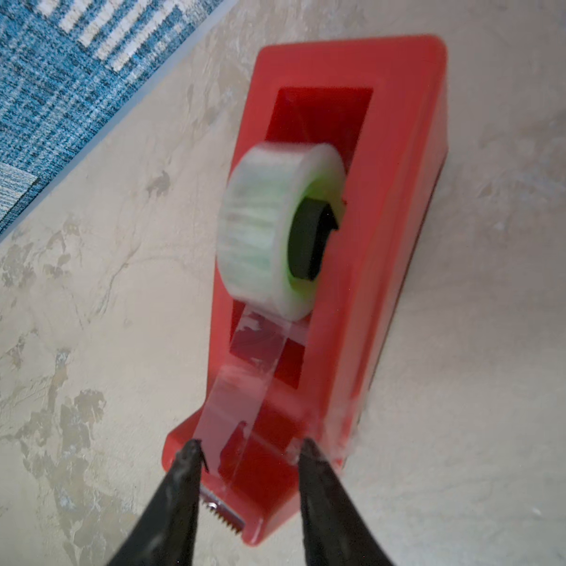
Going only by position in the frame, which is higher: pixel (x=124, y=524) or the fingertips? the fingertips
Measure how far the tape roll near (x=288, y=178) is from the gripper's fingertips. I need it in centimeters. approximately 7.7 cm
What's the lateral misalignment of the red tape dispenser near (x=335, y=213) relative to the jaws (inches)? right by 0.9 in
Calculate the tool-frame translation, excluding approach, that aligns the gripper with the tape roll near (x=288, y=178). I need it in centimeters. right by 1.0 cm / up by 7.3 cm
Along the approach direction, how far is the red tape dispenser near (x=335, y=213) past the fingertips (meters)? approximately 0.028 m
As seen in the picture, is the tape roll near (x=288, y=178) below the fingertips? no
